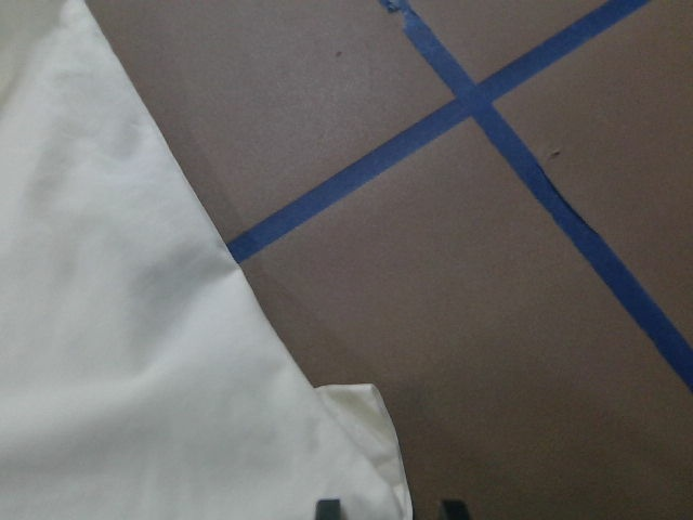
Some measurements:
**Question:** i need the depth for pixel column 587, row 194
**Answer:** ~0.19 metres

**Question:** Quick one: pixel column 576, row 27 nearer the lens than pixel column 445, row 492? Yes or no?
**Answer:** No

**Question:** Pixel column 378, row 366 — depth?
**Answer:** ~0.18 metres

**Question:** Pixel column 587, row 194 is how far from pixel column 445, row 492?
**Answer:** ~0.12 metres

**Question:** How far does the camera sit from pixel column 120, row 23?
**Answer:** ~0.23 metres

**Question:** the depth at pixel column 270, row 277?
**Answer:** ~0.19 metres

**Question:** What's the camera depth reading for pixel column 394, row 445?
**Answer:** ~0.17 metres

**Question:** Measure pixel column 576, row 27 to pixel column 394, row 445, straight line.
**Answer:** ~0.18 metres

